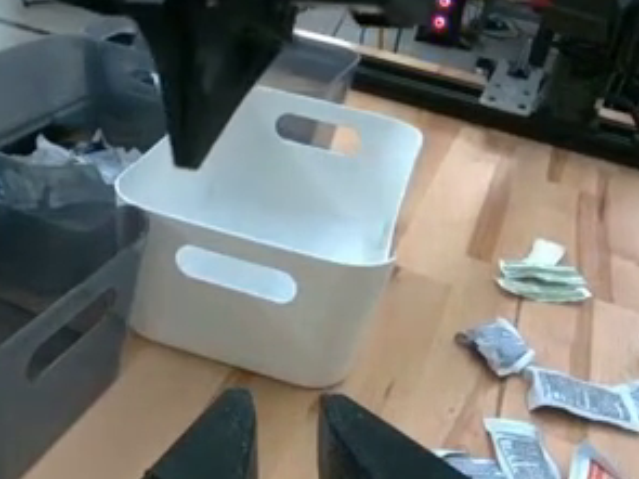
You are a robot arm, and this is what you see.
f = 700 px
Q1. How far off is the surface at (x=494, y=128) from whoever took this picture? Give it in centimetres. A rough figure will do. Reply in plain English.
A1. It's about 76 cm away.

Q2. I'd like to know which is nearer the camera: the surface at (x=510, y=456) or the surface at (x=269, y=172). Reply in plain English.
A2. I'd say the surface at (x=510, y=456).

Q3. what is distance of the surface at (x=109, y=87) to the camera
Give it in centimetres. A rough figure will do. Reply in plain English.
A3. Estimated at 55 cm.

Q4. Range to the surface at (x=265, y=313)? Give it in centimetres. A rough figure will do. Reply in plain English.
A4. It's about 34 cm away.

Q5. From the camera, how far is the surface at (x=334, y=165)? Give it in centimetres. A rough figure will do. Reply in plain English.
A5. Its depth is about 50 cm.

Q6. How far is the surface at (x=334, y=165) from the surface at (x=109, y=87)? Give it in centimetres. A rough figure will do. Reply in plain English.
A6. About 20 cm, straight-line.

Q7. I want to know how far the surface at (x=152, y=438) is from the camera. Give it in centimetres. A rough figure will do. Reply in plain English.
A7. About 31 cm from the camera.

